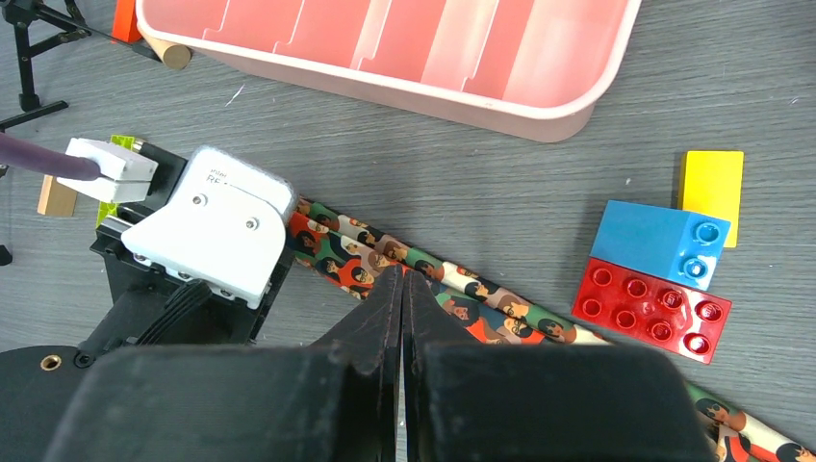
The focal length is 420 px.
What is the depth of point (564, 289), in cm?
25.1
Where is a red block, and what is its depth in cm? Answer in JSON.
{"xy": [664, 313], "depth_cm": 19.6}
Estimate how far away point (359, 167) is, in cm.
30.6
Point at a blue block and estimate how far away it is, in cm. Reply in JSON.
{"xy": [664, 243], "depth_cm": 18.7}
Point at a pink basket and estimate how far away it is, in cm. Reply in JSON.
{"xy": [497, 64], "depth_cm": 25.4}
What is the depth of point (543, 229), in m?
0.257
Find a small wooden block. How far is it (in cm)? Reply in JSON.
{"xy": [58, 196], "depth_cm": 40.7}
